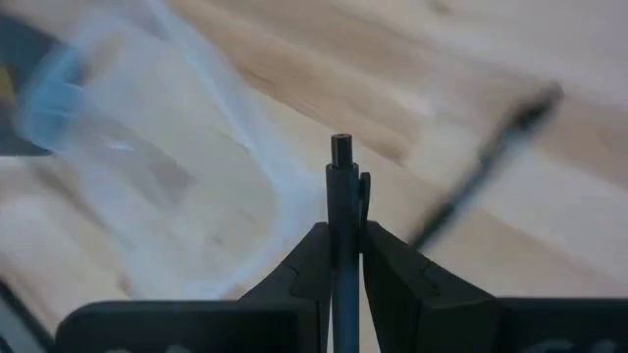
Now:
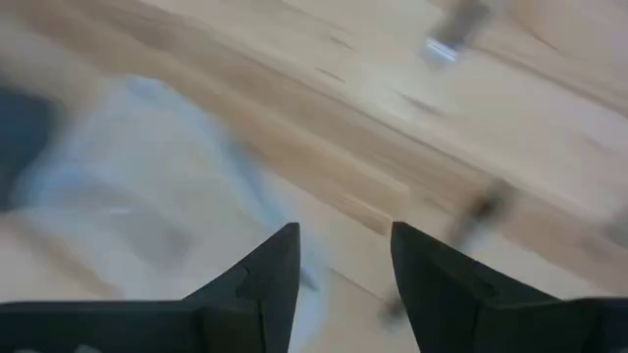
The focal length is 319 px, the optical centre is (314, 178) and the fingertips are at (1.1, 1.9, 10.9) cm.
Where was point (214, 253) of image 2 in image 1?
[211, 195]
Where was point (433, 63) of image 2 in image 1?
out of view
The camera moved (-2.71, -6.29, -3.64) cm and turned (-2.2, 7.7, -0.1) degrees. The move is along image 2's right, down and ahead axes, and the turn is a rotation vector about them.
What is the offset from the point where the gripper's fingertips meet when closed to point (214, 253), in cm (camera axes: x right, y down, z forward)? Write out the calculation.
Same point in image 1: (211, 195)
Lens distortion: small
With the camera's turn undone = (211, 195) rotated by (2.2, -7.7, 0.1) degrees = (161, 183)
Parallax in y = 183 - 253 = -70 px
Pixels from centre = 183 - 178 = 5 px
Depth = (focal length * move down - pixels from centre * move ahead) / parallax = (319 * (-6.29) - 5 * (-3.64)) / (-70) = (-2006.51 - (-18.2)) / (-70) = -1988.31 / (-70) = 28.4 cm
Right of the camera ~ -9.0 cm
Down from the camera ~ 6.8 cm
From the fingertips = (right, down, depth) - fingertips = (-9.0, 6.8, 28.4) - (1.1, 1.9, 10.9) = (-10.1, 4.9, 17.5) cm
Between the fingers? no
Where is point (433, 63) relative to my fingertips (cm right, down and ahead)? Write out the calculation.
Same point in image 1: out of view, so can't triangulate
Depth ~ 24.3 cm
Right of the camera = (x - centre x) * depth / focal length = (433 - 314) * 24.3 / 319 = 9.1 cm
Down from the camera = (y - centre y) * depth / focal length = (63 - 178) * 24.3 / 319 = -8.8 cm
From the fingertips = (right, down, depth) - fingertips = (9.1, -8.8, 24.3) - (1.1, 1.9, 10.9) = (8.0, -10.7, 13.4) cm
Between the fingers? no
